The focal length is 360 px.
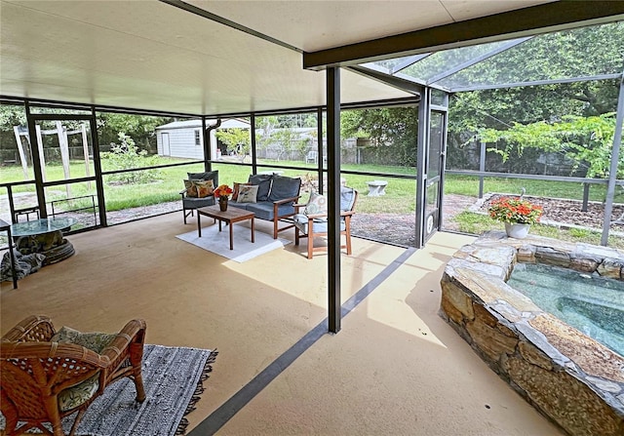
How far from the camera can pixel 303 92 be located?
462 centimetres

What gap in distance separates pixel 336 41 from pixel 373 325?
2.24 m

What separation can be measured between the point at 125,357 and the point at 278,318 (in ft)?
4.65

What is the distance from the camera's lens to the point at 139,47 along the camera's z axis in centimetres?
239

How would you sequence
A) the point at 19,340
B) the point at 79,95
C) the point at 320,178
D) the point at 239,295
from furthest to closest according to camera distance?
the point at 320,178, the point at 79,95, the point at 239,295, the point at 19,340

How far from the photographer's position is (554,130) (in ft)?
15.7

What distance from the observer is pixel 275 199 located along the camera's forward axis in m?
6.21

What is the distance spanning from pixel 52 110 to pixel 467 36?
244 inches

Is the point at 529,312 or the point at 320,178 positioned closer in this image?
the point at 529,312

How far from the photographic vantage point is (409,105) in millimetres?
5074

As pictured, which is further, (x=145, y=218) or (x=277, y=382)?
(x=145, y=218)

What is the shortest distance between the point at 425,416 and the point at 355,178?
559cm

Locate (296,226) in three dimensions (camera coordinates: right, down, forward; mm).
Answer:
(-215, 125, 5160)

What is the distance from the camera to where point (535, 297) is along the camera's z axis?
11.2 ft

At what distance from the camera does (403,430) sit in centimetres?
203

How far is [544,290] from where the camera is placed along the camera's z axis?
139 inches

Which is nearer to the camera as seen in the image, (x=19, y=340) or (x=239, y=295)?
(x=19, y=340)

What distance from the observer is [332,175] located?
9.23ft

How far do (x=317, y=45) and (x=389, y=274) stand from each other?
8.82 ft

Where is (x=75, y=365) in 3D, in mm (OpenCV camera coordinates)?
(-1101, 685, 1688)

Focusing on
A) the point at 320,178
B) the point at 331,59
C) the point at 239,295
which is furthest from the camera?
the point at 320,178

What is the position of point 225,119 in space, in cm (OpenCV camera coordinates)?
(-191, -218, 803)

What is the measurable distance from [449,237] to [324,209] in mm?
2007
